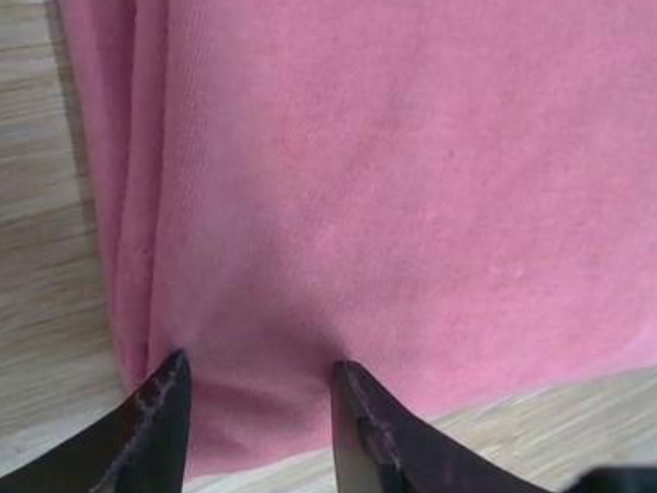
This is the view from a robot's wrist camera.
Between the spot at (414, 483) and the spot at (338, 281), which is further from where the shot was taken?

the spot at (338, 281)

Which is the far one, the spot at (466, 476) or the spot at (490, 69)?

the spot at (490, 69)

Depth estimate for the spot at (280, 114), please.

around 13.8 cm

